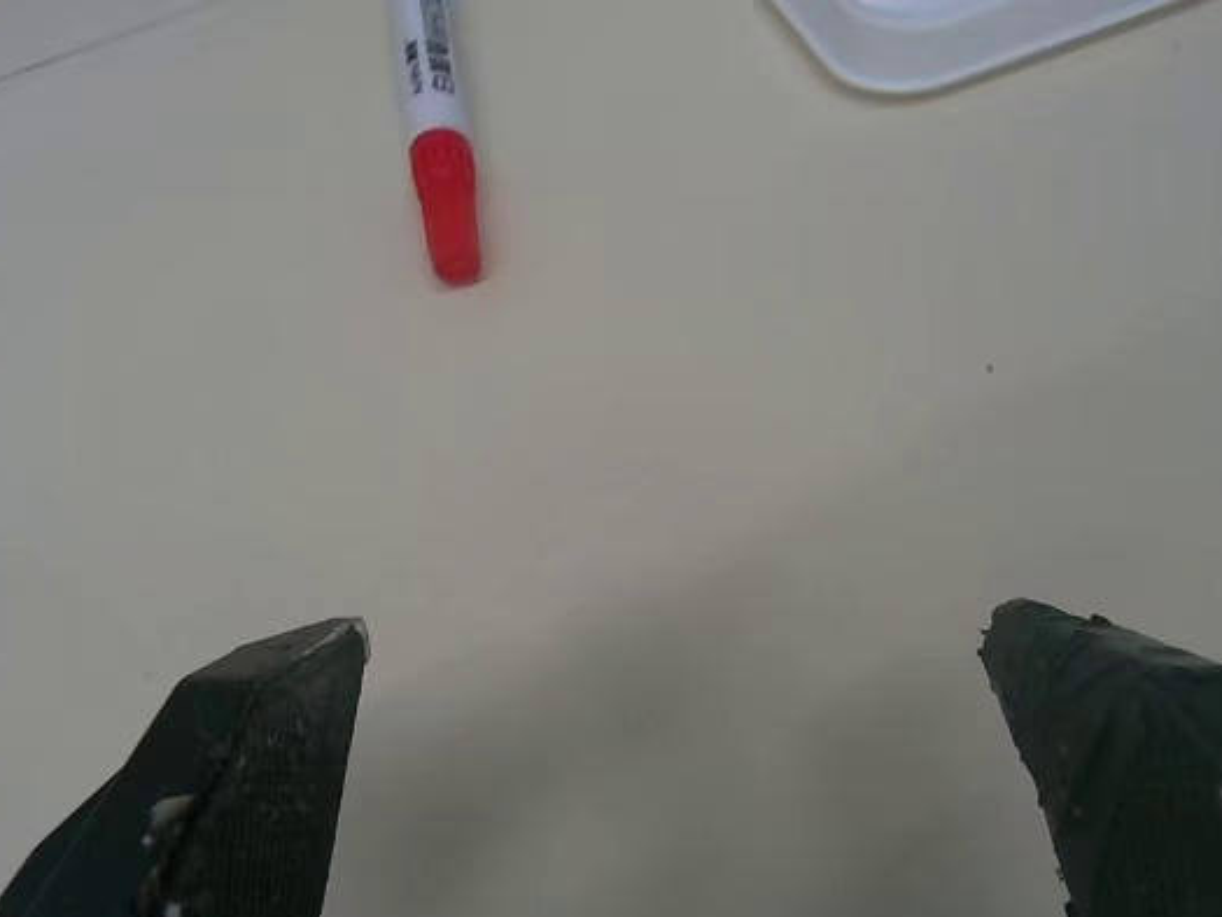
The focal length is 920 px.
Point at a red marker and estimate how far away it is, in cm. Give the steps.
Position in the image: (434, 117)
Edges: (409, 145), (467, 136)
Span in the image = sqrt((467 - 409)^2 + (145 - 136)^2) = 59 px
Real span: about 1.3 cm
Distance = focal length * real span / span in the image = 920 * 1.3 / 59 = 20.3 cm
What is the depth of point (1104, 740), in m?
0.08
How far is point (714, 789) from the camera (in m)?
0.13
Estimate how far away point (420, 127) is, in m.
0.20
